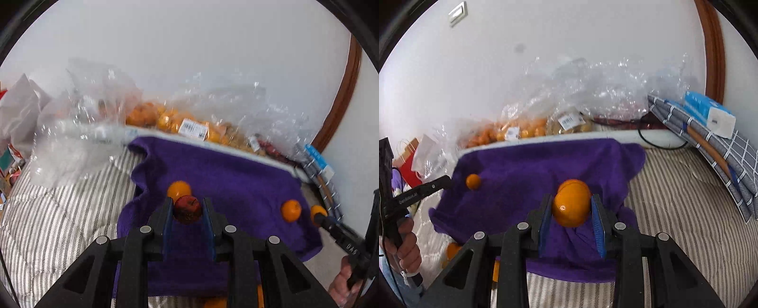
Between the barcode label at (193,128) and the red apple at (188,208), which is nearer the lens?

the red apple

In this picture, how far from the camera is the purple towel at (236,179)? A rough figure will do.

10 inches

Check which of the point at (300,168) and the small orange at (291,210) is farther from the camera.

the point at (300,168)

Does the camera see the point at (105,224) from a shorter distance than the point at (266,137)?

yes

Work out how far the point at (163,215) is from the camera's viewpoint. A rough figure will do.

4 inches

